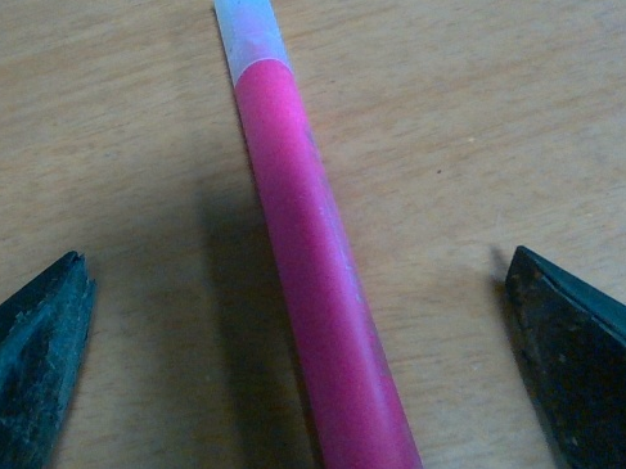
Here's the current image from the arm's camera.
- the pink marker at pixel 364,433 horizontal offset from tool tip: Right 1 centimeter.
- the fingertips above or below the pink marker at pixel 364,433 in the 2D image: Above.
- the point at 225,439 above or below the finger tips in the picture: Below.
